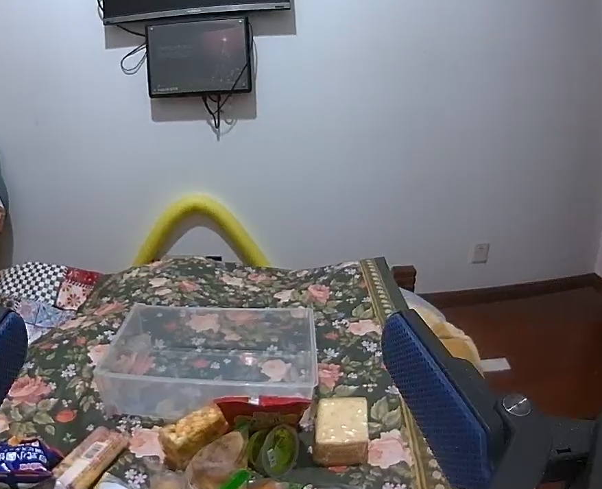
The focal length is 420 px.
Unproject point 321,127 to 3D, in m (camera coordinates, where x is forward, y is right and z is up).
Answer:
(1.592, 0.086, 0.444)

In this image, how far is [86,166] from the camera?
5.129 ft

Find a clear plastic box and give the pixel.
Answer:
(210, 362)

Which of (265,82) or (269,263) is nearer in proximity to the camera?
(265,82)

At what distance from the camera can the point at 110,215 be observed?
1.641 metres

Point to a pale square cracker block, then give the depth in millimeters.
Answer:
[340,422], 427 millimeters

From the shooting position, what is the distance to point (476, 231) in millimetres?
1806

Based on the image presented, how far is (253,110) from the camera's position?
155.1 cm

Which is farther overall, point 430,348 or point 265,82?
point 265,82

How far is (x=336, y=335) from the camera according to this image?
0.661 metres

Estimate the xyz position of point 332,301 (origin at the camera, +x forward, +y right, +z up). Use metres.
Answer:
(0.790, 0.061, -0.106)

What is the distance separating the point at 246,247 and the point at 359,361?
3.861 feet

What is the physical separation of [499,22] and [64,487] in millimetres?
1976

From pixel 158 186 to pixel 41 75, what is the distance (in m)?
0.704

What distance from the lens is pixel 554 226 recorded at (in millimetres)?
1841

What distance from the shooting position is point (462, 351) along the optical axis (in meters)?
0.585

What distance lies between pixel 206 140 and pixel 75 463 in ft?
4.553

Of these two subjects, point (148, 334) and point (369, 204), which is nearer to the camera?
point (148, 334)

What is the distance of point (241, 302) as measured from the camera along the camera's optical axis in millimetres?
815

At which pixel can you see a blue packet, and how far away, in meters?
(13, 461), 0.316 meters
